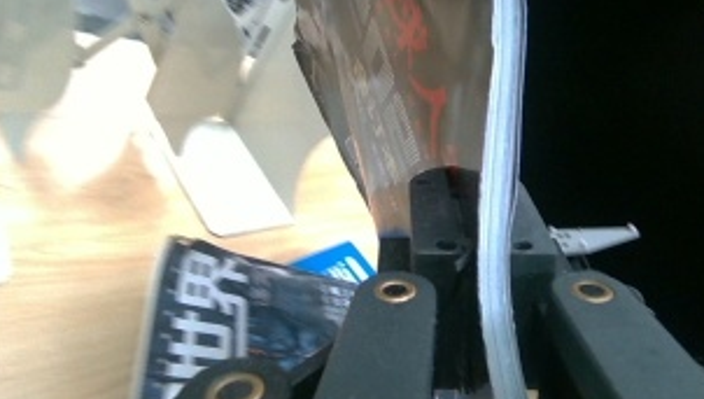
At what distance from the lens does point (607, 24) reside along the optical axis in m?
1.124

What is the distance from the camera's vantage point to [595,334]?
0.060 metres

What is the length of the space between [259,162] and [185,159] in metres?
0.071

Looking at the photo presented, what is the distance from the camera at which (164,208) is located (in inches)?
16.23

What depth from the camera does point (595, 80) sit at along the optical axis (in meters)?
1.157

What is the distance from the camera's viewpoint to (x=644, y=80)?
108.7cm

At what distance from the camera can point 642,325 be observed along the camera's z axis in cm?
6.0

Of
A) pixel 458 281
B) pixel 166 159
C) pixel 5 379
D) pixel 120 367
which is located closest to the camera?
pixel 458 281

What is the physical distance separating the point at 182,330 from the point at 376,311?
0.811 feet

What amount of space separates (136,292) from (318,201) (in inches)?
8.13

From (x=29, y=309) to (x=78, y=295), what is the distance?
26mm

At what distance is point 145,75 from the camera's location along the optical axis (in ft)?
1.675

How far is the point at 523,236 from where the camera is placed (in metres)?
0.082

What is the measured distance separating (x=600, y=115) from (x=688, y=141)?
0.202 m

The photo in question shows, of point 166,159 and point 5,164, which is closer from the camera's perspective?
point 5,164

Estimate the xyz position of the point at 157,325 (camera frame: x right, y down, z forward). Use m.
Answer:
(-0.103, 0.067, 0.285)

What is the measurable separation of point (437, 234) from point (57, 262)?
324mm

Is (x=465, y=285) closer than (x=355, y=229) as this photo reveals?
Yes

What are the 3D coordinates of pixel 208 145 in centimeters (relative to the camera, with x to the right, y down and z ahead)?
(-13.1, -5.0, 48.6)

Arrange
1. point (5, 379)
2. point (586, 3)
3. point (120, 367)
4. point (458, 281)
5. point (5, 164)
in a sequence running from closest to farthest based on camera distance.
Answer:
1. point (458, 281)
2. point (5, 379)
3. point (120, 367)
4. point (5, 164)
5. point (586, 3)

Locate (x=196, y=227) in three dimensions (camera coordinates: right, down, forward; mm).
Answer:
(-121, 22, 418)

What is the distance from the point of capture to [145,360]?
270 millimetres

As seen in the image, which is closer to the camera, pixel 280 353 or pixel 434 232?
pixel 434 232
